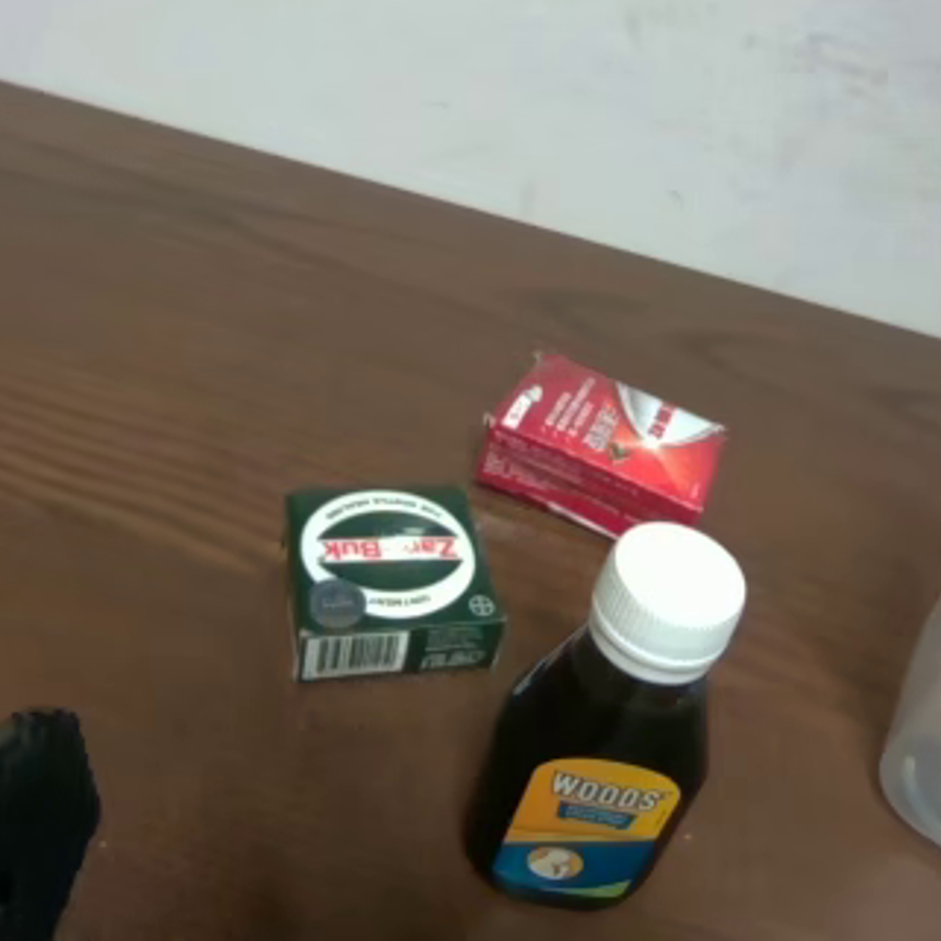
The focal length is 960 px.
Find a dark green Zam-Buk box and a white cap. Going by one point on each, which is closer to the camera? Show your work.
Dark green Zam-Buk box: pixel (391, 587), depth ~ 29.3 cm
White cap: pixel (672, 587), depth ~ 19.5 cm
Comparison: 19.5 < 29.3
Closer to the camera: white cap
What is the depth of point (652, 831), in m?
0.228
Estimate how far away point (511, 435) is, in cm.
36.3
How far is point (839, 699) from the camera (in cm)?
33.4
